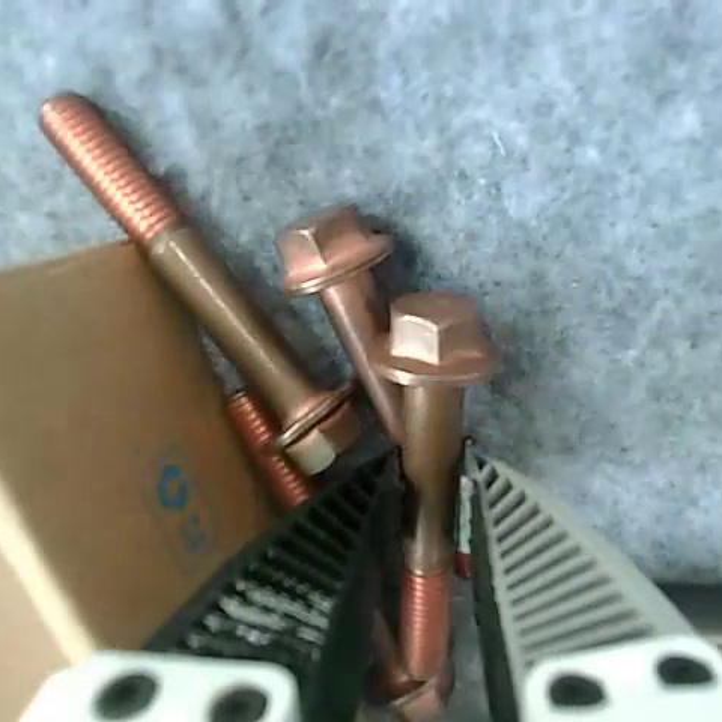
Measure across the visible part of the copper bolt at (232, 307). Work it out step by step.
Physical size ≈ 7.4 cm
Edge pixels: (69, 93), (340, 449)
Apparent size = sqrt((340 - 69)^2 + (449 - 93)^2) = 447 px
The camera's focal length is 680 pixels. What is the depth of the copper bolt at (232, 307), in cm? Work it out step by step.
Depth = focal length * physical size / apparent size = 680 * 7.4 / 447 = 11.3 cm
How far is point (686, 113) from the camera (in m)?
0.102
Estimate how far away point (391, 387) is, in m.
0.113
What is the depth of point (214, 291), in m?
0.116
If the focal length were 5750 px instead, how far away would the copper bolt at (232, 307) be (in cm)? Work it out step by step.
Depth = focal length * physical size / apparent size = 5750 * 7.4 / 447 = 95.2 cm
